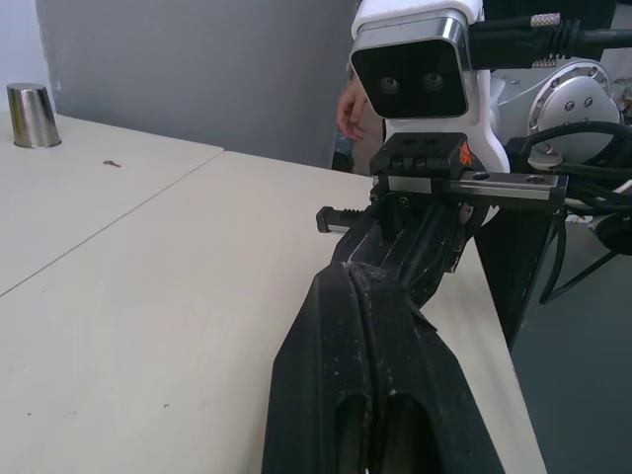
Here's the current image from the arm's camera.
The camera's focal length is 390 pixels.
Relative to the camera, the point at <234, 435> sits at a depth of 8.2 inches.
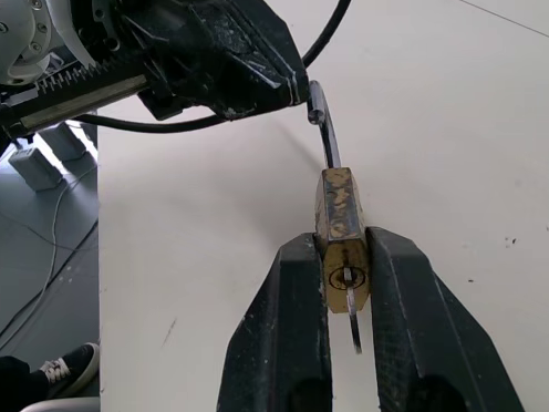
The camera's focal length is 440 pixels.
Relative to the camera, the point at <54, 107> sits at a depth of 5.3 inches.
